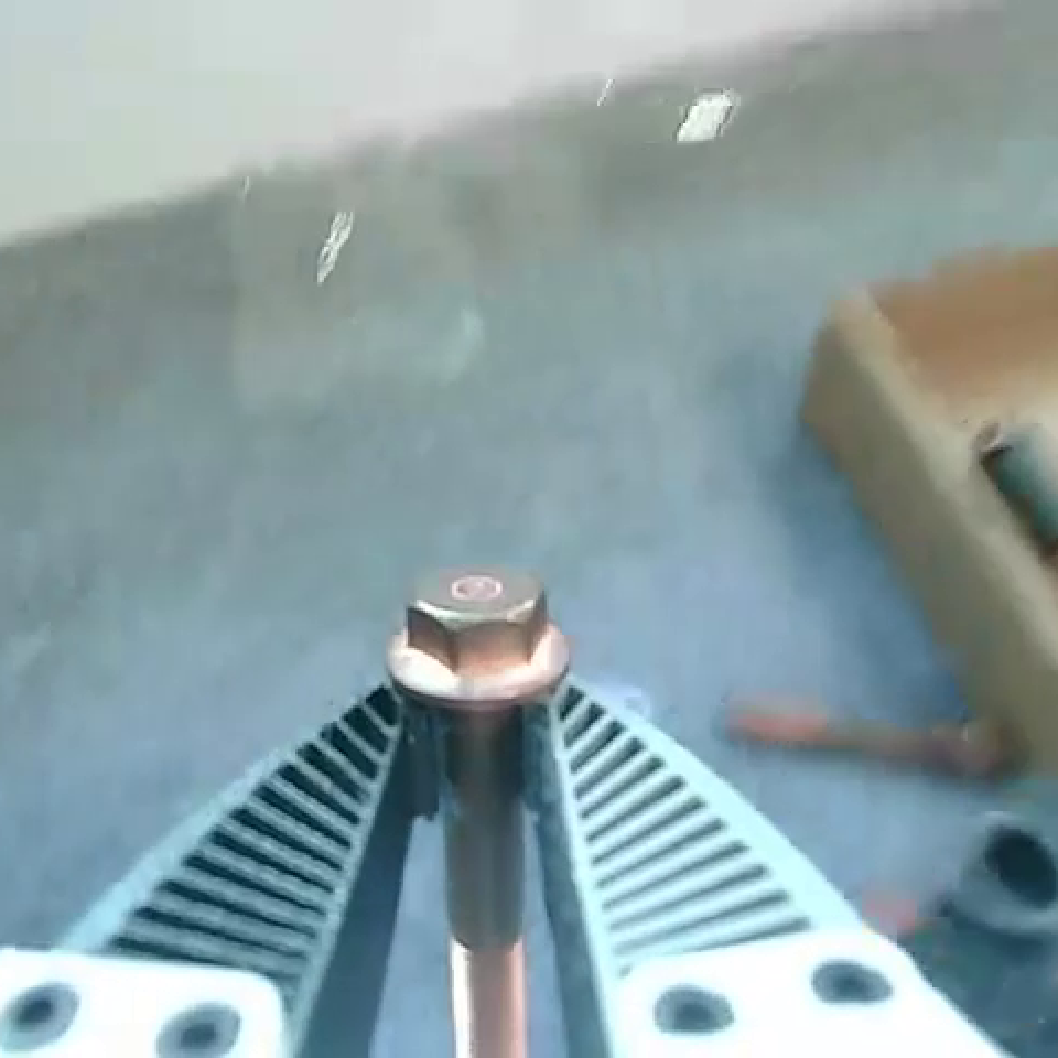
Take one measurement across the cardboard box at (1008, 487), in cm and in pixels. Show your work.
True size ~ 15.4 cm
Edge pixels: (1008, 252), (1008, 732)
Size in the image = 732 - 252 = 480 px
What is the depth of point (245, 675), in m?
0.317
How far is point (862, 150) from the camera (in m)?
0.428
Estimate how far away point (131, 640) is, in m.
0.328
